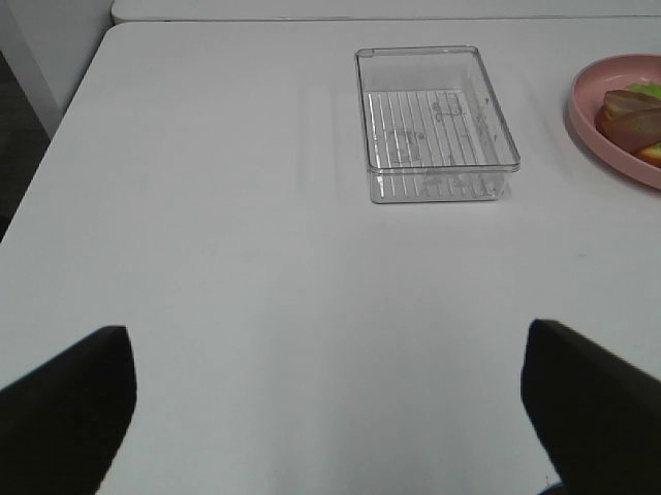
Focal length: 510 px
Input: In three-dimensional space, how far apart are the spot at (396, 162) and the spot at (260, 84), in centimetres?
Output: 19.6 centimetres
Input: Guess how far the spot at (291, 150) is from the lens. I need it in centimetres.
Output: 52.2 centimetres
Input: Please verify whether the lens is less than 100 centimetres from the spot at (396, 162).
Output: Yes
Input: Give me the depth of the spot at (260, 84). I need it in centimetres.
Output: 59.4 centimetres
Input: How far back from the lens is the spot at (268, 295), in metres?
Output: 0.409 metres
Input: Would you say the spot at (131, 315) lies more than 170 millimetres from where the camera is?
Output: Yes
